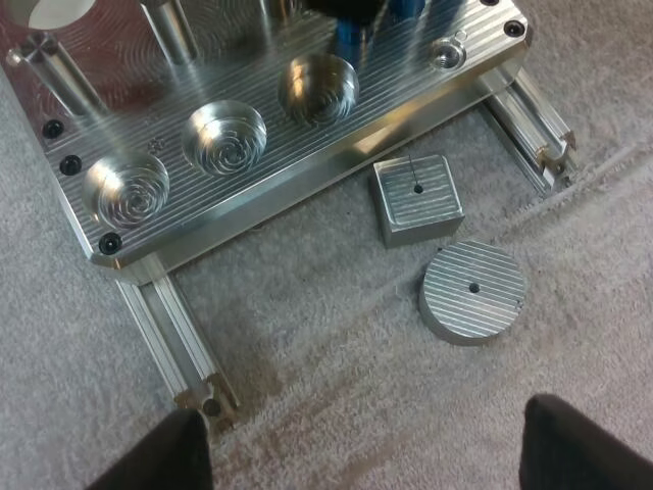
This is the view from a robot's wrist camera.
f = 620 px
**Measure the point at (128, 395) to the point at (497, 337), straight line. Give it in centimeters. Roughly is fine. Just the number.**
19

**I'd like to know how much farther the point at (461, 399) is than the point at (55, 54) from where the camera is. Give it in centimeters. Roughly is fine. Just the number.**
5

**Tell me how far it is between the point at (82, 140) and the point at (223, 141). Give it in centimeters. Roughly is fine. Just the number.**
7

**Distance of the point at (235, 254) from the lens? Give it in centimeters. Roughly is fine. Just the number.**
34

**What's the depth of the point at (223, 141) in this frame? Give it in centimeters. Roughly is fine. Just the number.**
30

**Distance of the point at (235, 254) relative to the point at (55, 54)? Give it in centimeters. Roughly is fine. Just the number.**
13

